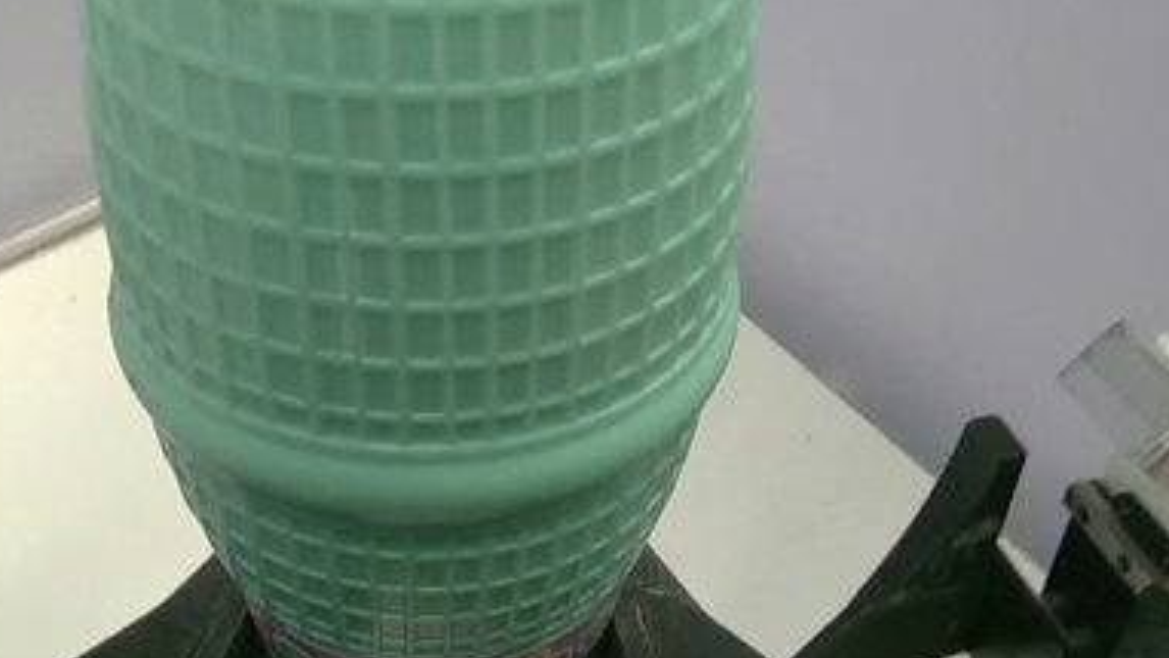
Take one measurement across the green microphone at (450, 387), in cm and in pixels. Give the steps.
True size ≈ 4.0 cm
Edges: (133, 387), (714, 387)
Size in the image = 714 - 133 = 581 px
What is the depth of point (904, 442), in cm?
83.6
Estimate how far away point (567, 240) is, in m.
0.07
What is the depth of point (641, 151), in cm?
6.7
